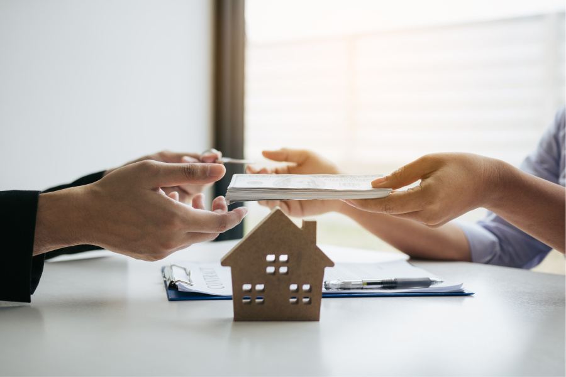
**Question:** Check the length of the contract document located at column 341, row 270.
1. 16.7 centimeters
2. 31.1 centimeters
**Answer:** 2. 31.1 centimeters

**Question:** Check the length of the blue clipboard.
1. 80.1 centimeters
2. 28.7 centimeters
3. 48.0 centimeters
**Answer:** 2. 28.7 centimeters

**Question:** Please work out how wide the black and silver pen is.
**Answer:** 0.9 centimeters.

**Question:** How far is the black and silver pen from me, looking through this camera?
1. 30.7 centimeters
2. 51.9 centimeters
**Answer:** 2. 51.9 centimeters

